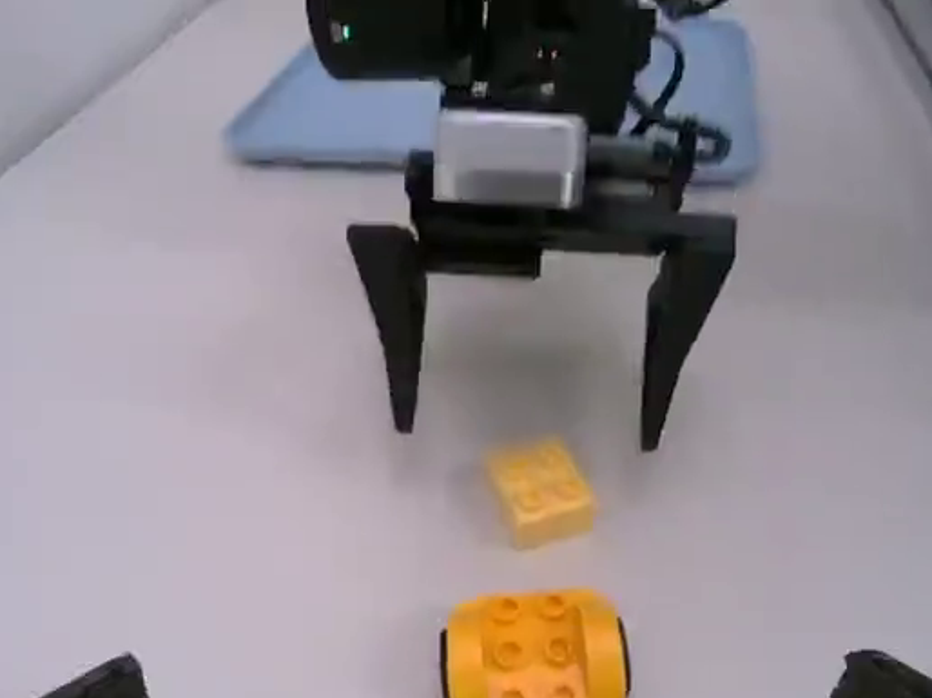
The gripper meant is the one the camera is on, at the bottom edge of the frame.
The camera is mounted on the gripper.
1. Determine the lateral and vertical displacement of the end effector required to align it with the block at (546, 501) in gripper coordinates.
right: 2.1 cm, then down: 7.4 cm
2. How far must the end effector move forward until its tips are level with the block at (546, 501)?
17.1 cm
